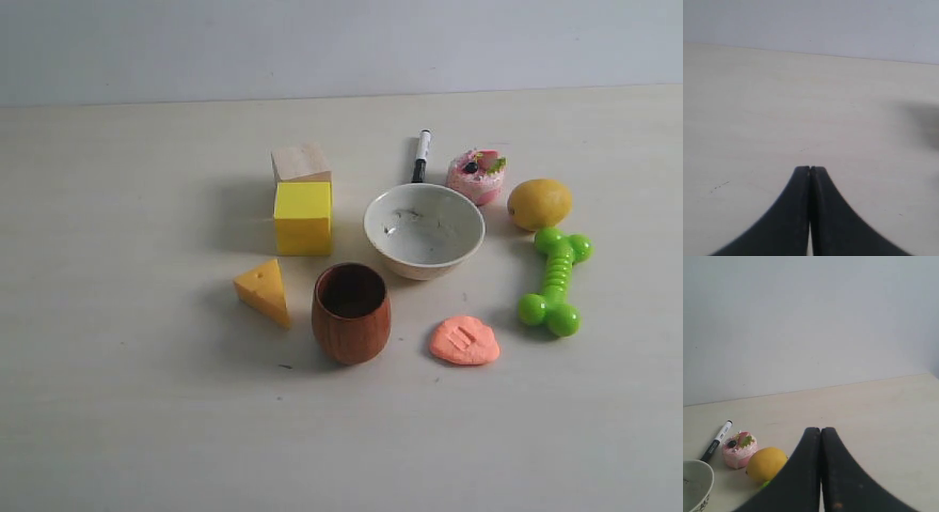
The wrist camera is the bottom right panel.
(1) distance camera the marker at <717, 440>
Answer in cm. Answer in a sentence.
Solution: The marker at <717, 440> appears at a camera distance of 57.0 centimetres.
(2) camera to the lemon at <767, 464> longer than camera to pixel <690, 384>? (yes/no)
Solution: no
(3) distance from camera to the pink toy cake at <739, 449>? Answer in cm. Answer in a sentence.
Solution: The pink toy cake at <739, 449> has a depth from the camera of 49.9 centimetres.
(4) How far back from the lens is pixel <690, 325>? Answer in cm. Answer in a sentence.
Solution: In this image, the depth of pixel <690, 325> is roughly 62.7 centimetres.
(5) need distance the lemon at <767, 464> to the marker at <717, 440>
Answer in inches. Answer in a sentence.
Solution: From the lemon at <767, 464> to the marker at <717, 440> it is 7.0 inches.
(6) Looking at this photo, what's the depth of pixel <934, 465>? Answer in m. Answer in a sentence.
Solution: The camera sees pixel <934, 465> at a depth of 0.472 metres.
